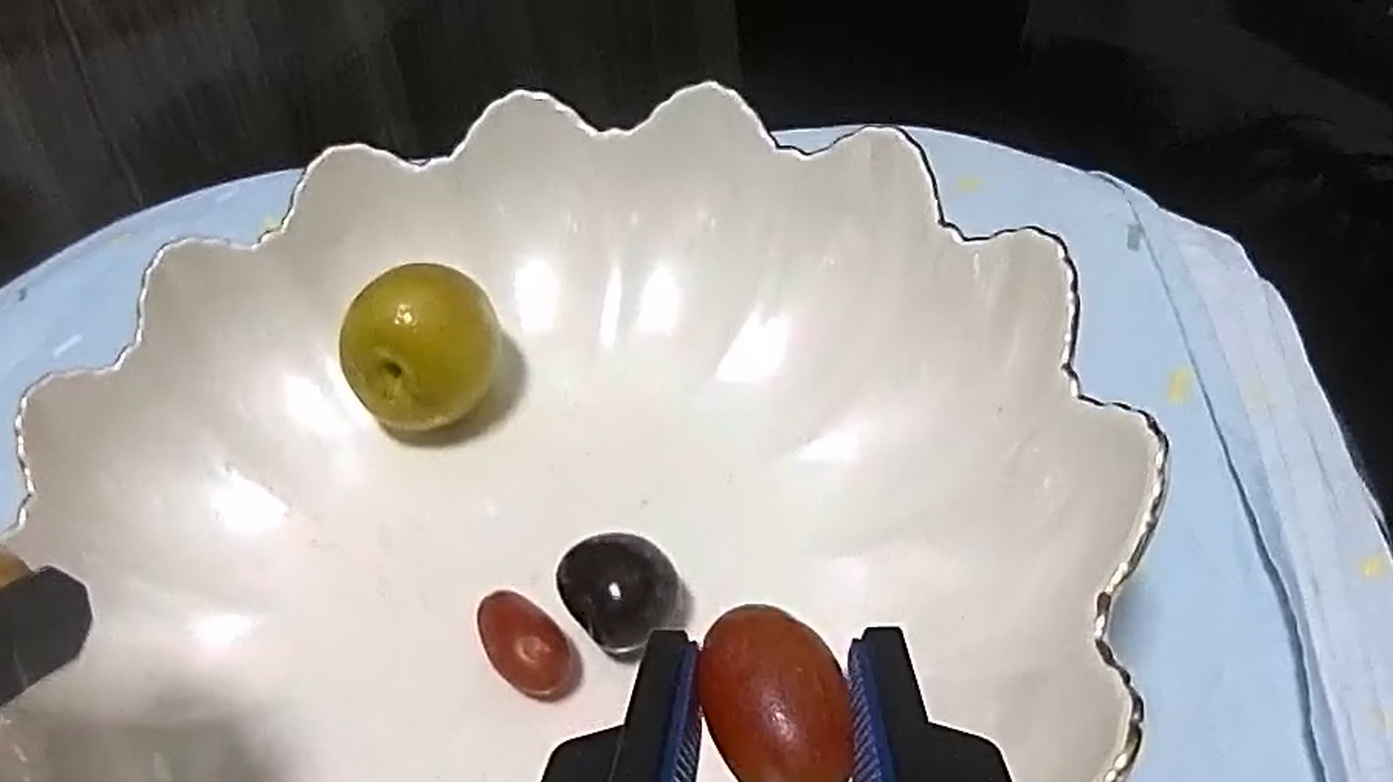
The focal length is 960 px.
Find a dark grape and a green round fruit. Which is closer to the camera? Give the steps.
Dark grape: at (617, 592), depth ≈ 21.0 cm
Green round fruit: at (420, 347), depth ≈ 25.1 cm
Comparison: 21.0 < 25.1
Closer: dark grape
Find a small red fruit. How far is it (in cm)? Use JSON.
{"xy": [529, 641], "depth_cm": 20.9}
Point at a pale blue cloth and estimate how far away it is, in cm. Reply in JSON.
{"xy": [1257, 572], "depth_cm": 22.5}
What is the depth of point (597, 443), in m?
0.27
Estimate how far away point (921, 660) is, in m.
0.21
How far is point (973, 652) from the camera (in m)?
0.20
